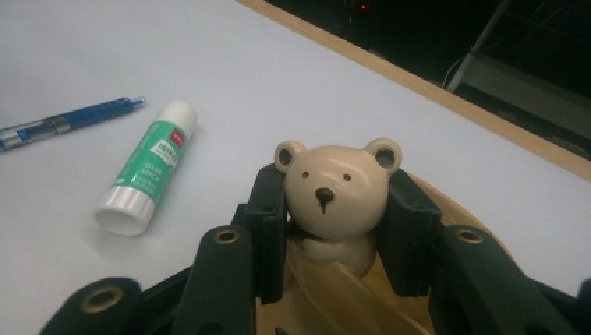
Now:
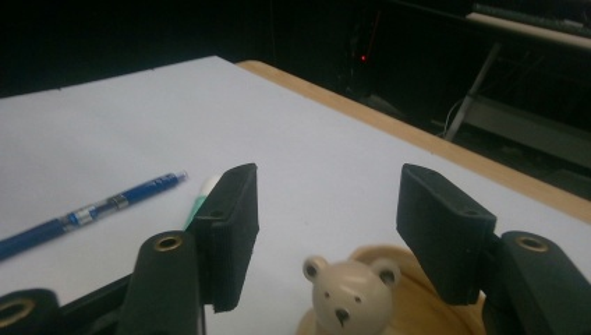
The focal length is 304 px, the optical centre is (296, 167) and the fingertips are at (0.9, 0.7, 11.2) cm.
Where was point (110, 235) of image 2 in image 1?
[45, 160]
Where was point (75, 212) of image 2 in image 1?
[0, 133]
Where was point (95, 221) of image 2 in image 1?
[26, 144]
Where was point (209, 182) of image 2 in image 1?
[167, 108]
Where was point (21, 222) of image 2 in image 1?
out of view
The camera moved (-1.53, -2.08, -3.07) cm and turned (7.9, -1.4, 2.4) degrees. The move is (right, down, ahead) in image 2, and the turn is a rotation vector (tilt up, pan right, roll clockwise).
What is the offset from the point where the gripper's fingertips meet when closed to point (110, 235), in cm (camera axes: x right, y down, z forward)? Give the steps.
Same point in image 1: (45, 160)
Lens distortion: small
Without the rotation = (45, 160) rotated by (-7.9, 1.4, -2.4) degrees = (56, 212)
Disparity in x = 56 - 110 = -54 px
Pixels from centre = 56 - 296 = -240 px
Depth = (focal length * move right - pixels from centre * move ahead) / disparity = (304 * (-1.53) - (-240) * (-3.07)) / (-54) = (-465.12 - 736.8) / (-54) = -1201.92 / (-54) = 22.3 cm
Right of the camera = (x - centre x) * depth / focal length = (110 - 296) * 22.3 / 304 = -13.6 cm
Down from the camera = (y - centre y) * depth / focal length = (235 - 167) * 22.3 / 304 = 5.0 cm
From the fingertips = (right, down, depth) - fingertips = (-13.6, 5.0, 22.3) - (0.9, 0.7, 11.2) = (-14.5, 4.3, 11.1) cm
Between the fingers? no
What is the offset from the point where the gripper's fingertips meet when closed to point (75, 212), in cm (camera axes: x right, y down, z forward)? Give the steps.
Same point in image 1: (0, 133)
Lens distortion: small
Without the rotation = (0, 133) rotated by (-7.9, 1.4, -2.4) degrees = (15, 187)
Disparity in x = 15 - 75 = -60 px
Pixels from centre = 15 - 296 = -281 px
Depth = (focal length * move right - pixels from centre * move ahead) / disparity = (304 * (-1.53) - (-281) * (-3.07)) / (-60) = (-465.12 - 862.67) / (-60) = -1327.79 / (-60) = 22.1 cm
Right of the camera: about -16.2 cm
Down from the camera: about 3.4 cm
From the fingertips = (right, down, depth) - fingertips = (-16.2, 3.4, 22.1) - (0.9, 0.7, 11.2) = (-17.1, 2.7, 10.9) cm
Between the fingers? no
